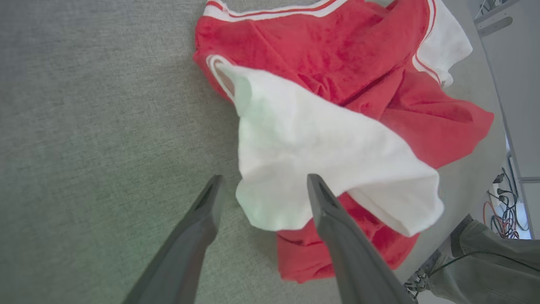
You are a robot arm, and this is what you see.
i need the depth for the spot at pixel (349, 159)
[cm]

12.3 centimeters.

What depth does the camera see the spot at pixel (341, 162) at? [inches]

4.9 inches.

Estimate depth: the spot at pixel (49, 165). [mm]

107 millimeters.

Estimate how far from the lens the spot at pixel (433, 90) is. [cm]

20.0 centimeters.

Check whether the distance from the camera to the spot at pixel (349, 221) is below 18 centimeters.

Yes.

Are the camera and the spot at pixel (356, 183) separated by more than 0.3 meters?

No.

